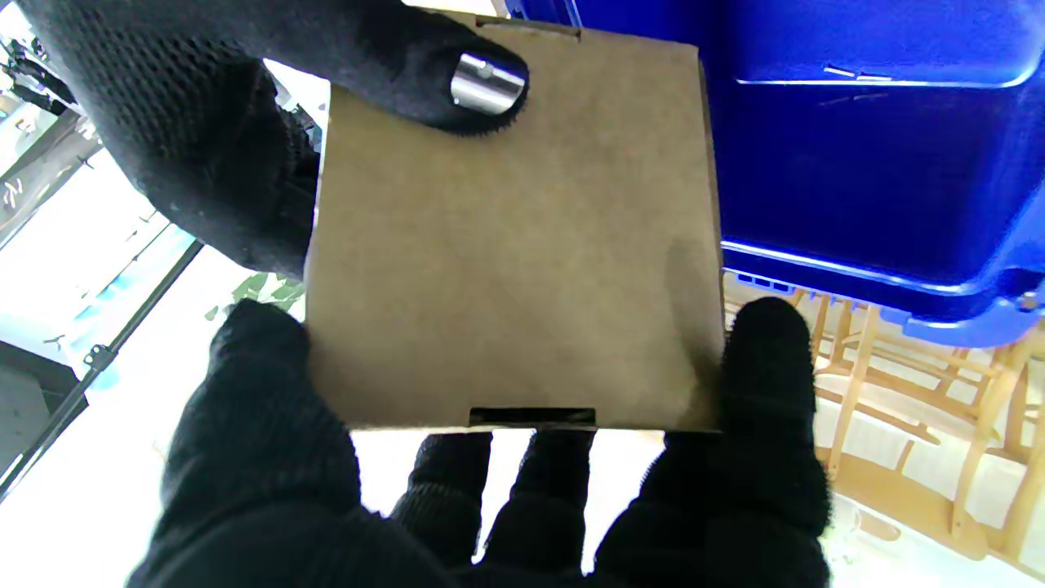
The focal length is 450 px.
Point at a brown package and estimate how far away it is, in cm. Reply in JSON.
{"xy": [517, 284], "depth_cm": 9.5}
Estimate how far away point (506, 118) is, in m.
0.10
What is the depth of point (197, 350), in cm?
168.3
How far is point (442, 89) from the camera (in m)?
0.09
